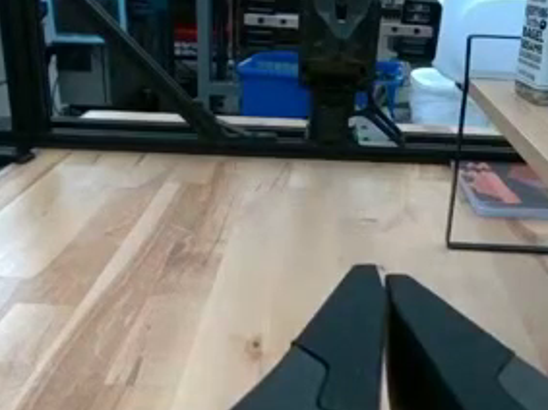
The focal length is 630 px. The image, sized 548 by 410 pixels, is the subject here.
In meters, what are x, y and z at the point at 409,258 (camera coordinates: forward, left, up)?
(0.519, -0.114, -0.044)

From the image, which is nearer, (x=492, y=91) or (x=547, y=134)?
(x=547, y=134)

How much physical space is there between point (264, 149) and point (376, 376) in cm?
69.8

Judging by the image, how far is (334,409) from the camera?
6.1 cm

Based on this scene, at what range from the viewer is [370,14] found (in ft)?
1.792

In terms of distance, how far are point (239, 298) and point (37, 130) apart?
0.437 meters

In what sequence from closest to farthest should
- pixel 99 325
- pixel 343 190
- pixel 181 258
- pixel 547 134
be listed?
pixel 547 134, pixel 99 325, pixel 181 258, pixel 343 190

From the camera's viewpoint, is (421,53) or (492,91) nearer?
(492,91)

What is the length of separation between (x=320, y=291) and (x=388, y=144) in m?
0.336

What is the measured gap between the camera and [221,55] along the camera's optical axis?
2822 millimetres

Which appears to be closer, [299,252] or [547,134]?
[547,134]

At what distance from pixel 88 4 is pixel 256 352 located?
48.9 centimetres

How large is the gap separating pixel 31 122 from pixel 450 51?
50.91 inches

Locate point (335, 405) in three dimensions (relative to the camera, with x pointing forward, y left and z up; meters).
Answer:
(0.062, -0.006, -0.020)

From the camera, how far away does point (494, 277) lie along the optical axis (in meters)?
0.491

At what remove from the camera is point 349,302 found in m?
0.091

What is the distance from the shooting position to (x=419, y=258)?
1.702ft

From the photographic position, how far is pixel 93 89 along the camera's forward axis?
9.094 feet

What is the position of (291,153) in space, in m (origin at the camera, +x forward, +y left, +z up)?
(0.760, -0.023, 0.062)

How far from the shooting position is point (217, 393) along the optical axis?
1.196 ft

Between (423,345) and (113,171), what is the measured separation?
66.0cm

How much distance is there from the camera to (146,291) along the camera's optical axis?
1.546 feet

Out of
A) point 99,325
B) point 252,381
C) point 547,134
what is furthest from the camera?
point 99,325
